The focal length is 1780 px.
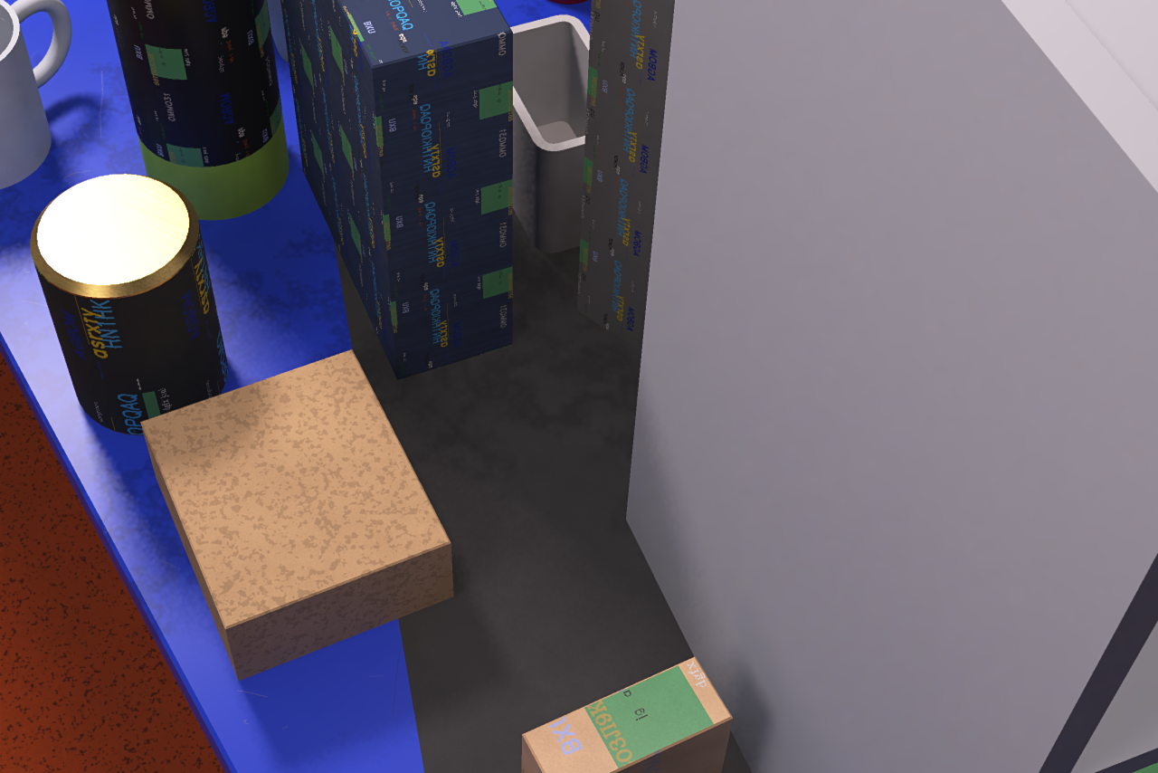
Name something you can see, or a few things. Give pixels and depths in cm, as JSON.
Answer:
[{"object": "box", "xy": [412, 165], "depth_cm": 77.0}]

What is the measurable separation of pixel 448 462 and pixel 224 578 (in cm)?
13.8

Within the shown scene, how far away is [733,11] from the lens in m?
0.55

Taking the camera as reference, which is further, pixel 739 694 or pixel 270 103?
pixel 270 103

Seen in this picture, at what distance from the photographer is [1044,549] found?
45.6 cm

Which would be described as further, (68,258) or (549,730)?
(68,258)

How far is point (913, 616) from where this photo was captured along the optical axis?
0.55 metres

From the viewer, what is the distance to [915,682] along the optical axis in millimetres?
561

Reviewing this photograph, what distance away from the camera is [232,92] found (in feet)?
2.89

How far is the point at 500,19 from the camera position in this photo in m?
0.74

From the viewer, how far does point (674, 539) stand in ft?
2.53

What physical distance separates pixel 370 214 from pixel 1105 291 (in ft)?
1.56

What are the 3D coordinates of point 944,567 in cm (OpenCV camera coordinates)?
(10.6, 5.2, 51.7)

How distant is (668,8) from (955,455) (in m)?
0.30

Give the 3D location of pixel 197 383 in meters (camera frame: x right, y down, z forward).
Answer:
(-0.180, -0.002, 0.842)

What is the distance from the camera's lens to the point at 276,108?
0.92 meters

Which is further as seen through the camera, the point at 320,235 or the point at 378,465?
the point at 320,235

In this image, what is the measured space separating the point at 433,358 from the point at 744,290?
0.30 meters
